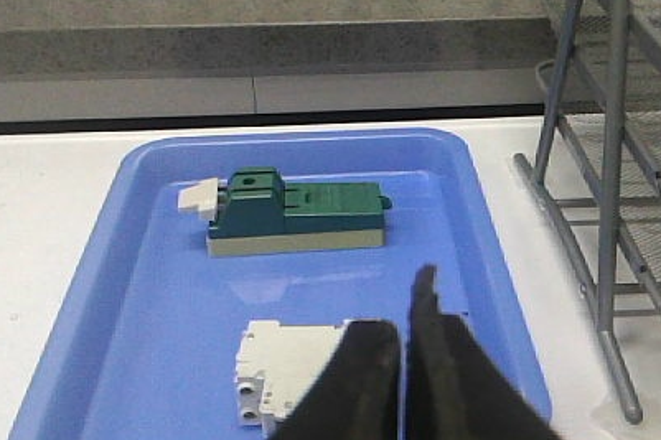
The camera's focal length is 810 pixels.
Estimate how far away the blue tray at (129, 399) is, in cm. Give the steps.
Physical size ~ 26.6 cm
Edge pixels: (50, 337), (501, 251)
Size in the image = sqrt((501 - 50)**2 + (337 - 251)**2) = 459 px
Distance = focal length * physical size / size in the image = 810 * 26.6 / 459 = 46.9 cm
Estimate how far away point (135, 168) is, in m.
0.600
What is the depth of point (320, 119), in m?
0.728
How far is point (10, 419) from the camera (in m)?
0.435
